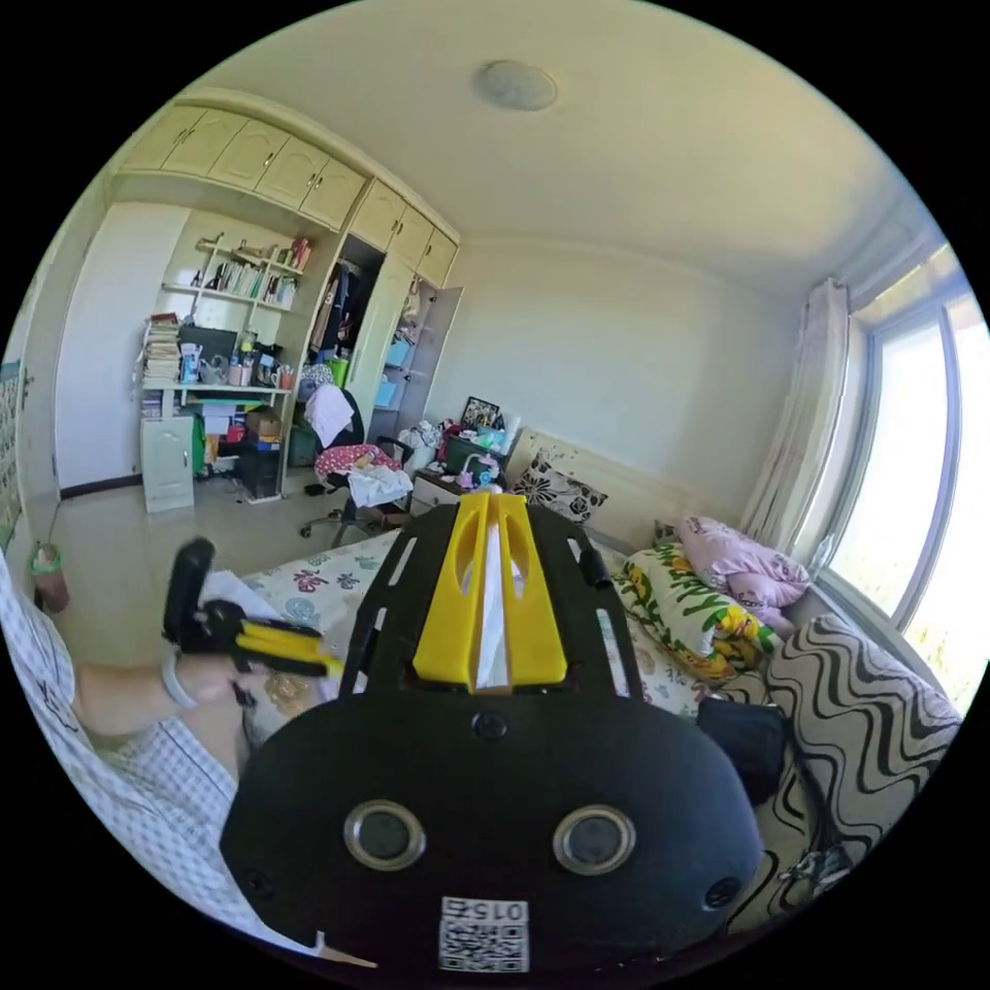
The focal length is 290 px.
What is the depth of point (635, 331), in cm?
177.5
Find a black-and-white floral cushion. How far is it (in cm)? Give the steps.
Position in the image: (545, 486)
Opposite edges: (523, 472), (591, 514)
Size in the image = sqrt((591 - 523)^2 + (514 - 472)^2) = 80 px
Actual size ≈ 54.1 cm
Distance from the camera = focal length * actual size / size in the image = 290 * 54.1 / 80 = 196.1 cm
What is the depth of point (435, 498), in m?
2.016
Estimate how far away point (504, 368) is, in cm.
225.8
